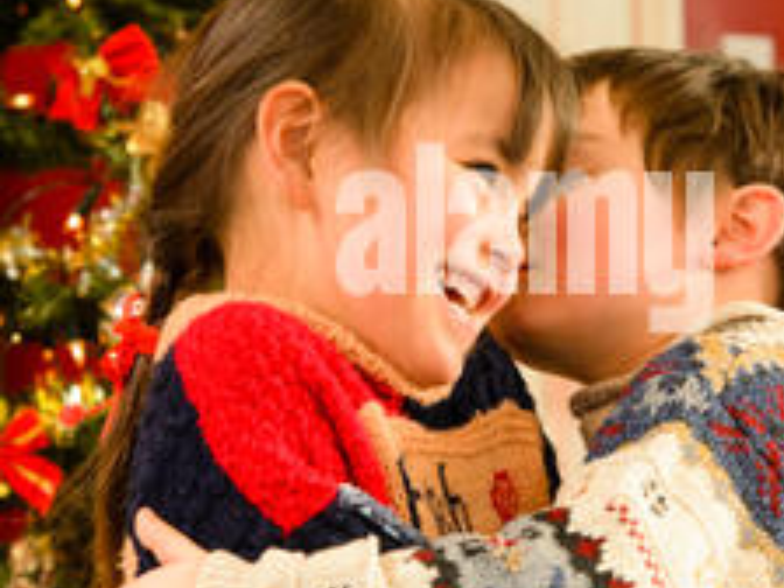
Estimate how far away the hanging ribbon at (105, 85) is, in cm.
247.7
